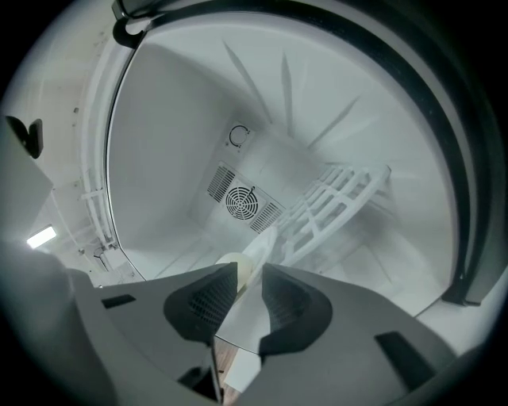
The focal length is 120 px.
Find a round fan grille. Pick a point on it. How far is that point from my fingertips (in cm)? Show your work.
Where the fingertips would meet: pixel (243, 259), depth ≈ 10.7 cm
Round fan grille: pixel (240, 199), depth ≈ 27.2 cm
Forward = object depth − fingertip depth = 27.2 − 10.7 = 16.5 cm
Right of the fingertips ≈ -1.7 cm
Down from the fingertips ≈ -6.2 cm
Total distance = √(forward² + right² + down²) = √(16.5² + (-1.7)² + (-6.2)²) = 17.7 cm
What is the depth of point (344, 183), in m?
0.10
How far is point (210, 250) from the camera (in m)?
0.33
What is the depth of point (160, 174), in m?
0.18
